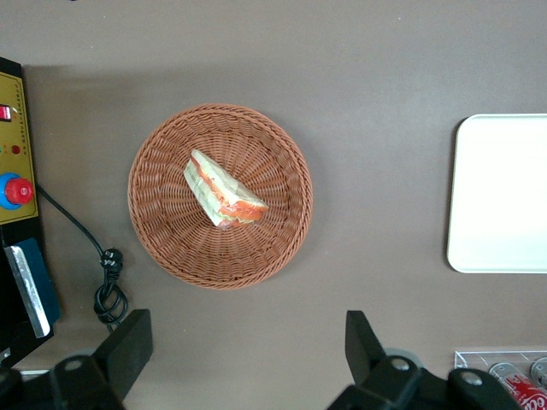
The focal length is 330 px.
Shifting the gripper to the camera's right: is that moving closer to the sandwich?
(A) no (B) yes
A
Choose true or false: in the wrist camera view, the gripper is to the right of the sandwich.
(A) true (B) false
A
